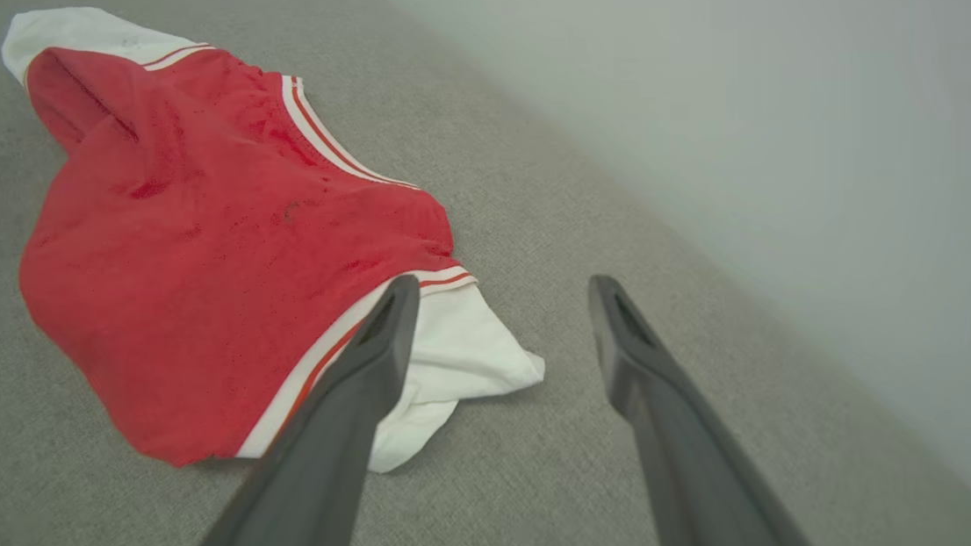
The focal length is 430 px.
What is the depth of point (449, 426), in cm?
22.5
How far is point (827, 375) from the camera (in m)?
0.34
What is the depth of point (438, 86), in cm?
42.3
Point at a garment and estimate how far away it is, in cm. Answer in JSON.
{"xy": [203, 251], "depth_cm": 20.0}
